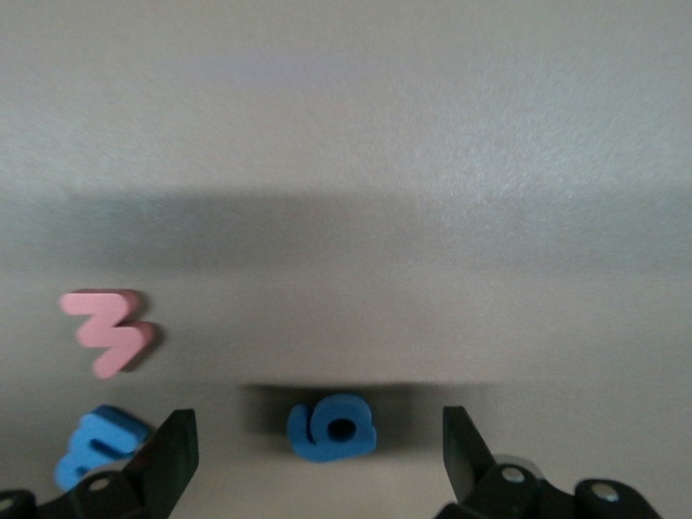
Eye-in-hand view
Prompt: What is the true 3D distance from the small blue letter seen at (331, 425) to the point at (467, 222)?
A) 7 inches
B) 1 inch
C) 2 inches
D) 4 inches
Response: D

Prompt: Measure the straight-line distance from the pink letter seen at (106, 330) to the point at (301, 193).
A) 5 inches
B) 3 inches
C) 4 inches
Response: C

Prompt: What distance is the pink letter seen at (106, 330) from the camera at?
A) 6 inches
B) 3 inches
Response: A

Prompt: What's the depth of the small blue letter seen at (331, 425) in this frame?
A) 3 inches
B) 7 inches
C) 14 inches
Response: B

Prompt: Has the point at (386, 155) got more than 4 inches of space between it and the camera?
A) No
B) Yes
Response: B

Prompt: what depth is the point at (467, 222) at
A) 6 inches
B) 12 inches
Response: A

